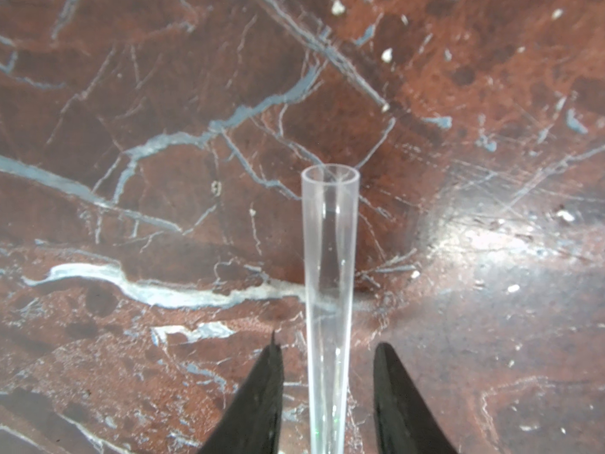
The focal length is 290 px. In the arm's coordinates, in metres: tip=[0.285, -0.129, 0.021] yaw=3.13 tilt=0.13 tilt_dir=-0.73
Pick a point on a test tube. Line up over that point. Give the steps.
Test tube: at (329, 181)
Spot straight below the gripper: (329, 335)
Error right in the picture ≈ -0.001 m
Error up in the picture ≈ 0.054 m
Picture right, in the arm's axes = (cos(yaw), sin(yaw)) = (cos(3.13), sin(3.13)) = (-1.000, 0.012)
Picture up, in the arm's axes = (-sin(yaw), cos(yaw)) = (-0.012, -1.000)
Move = error right × picture right + error up × picture up = -0.001 × (-1.000, 0.012) + 0.054 × (-0.012, -1.000) = (0.000, -0.054) m
Goal = tip + move = (0.285, -0.129) + (0.000, -0.054) = (0.285, -0.183) m
Distance to move = √(0.000² + (-0.054)²) = 0.054 m
Lined up to begin with (within 0.02 m)? 0.054 ≥ 0.02, so no
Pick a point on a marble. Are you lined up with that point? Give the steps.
Marble: at (140, 79)
Spot straight below the gripper: (329, 335)
Error right in the picture ≈ -0.053 m
Error up in the picture ≈ 0.080 m
Picture right, in the arm's axes = (cos(yaw), sin(yaw)) = (cos(3.13), sin(3.13)) = (-1.000, 0.012)
Picture up, in the arm's axes = (-sin(yaw), cos(yaw)) = (-0.012, -1.000)
Move = error right × picture right + error up × picture up = -0.053 × (-1.000, 0.012) + 0.080 × (-0.012, -1.000) = (0.052, -0.081) m
Goal = tip + move = (0.285, -0.129) + (0.052, -0.081) = (0.337, -0.210) m
Distance to move = √(0.052² + (-0.081)²) = 0.096 m
Lined up (within 0.02 m)? 0.096 ≥ 0.02, so no
